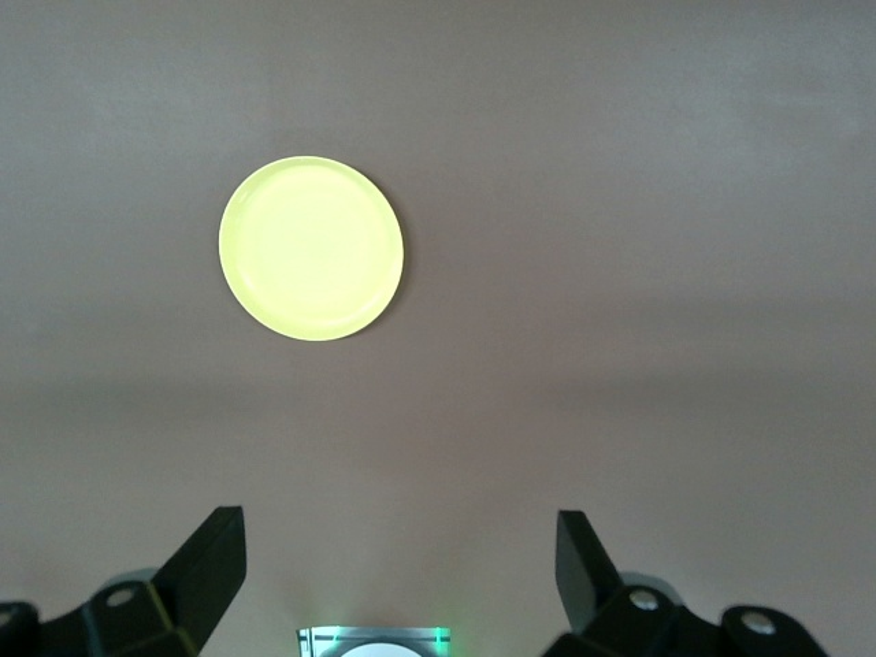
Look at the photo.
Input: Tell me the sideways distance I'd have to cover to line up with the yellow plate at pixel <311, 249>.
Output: 5 in left
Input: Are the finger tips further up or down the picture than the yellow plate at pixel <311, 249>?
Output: down
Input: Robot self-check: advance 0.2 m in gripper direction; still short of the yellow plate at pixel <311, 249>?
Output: yes
